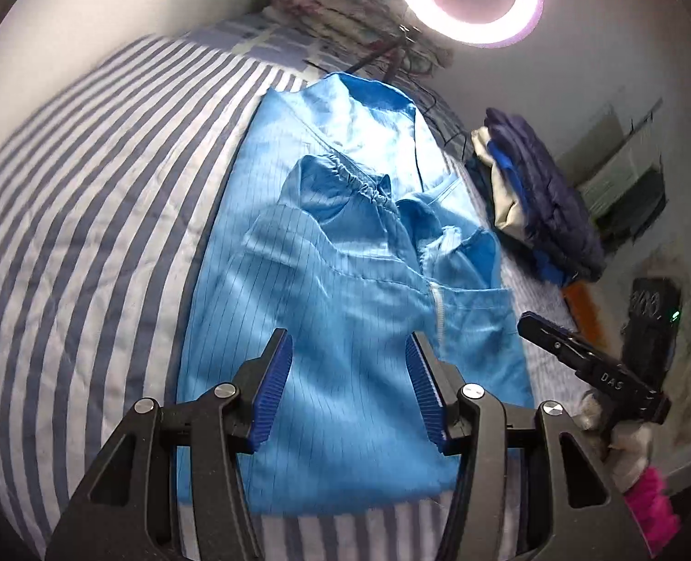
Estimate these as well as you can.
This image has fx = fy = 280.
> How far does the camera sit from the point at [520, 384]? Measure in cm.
Around 24.4cm
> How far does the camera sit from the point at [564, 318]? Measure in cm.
Around 46.8cm
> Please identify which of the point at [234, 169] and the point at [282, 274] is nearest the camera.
The point at [282, 274]
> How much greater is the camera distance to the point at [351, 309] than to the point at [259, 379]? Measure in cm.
Around 9.9cm
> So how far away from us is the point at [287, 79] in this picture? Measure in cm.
Around 36.0cm
